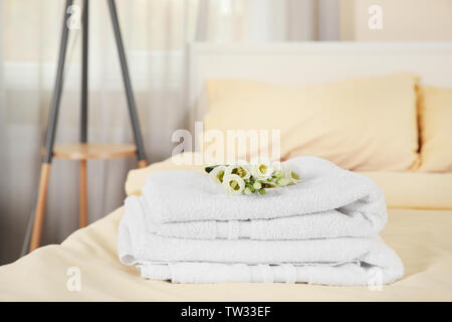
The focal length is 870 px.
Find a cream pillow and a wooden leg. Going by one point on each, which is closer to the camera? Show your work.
Cream pillow: at (327, 119), depth: about 211.0 cm
Wooden leg: at (40, 206), depth: about 234.0 cm
Depths: 211.0 < 234.0
Closer to the camera: cream pillow
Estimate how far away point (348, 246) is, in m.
1.269
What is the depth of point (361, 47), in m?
2.465
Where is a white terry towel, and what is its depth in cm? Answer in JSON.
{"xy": [254, 256], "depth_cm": 126.0}
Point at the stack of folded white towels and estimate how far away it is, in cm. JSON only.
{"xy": [259, 229], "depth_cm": 126.5}
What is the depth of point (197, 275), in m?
1.248
